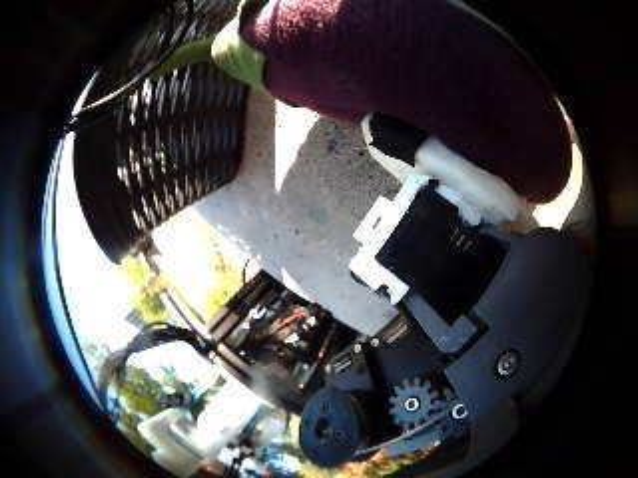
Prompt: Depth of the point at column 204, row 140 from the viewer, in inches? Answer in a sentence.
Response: The estimated depth of the point at column 204, row 140 from the camera is 3.3in.

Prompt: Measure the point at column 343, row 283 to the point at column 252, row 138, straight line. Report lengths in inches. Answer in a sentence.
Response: The point at column 343, row 283 and the point at column 252, row 138 are 7.3in apart.

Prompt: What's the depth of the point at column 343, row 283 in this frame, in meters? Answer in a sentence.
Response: The distance from the camera to the point at column 343, row 283 is 0.174m.

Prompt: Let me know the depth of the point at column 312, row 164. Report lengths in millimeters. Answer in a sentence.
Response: From the viewpoint of this photo, the point at column 312, row 164 is 110mm away.

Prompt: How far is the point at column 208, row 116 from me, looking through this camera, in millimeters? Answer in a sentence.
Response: Seen from the camera, the point at column 208, row 116 lies at a depth of 74mm.

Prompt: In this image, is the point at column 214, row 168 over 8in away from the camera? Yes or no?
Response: no

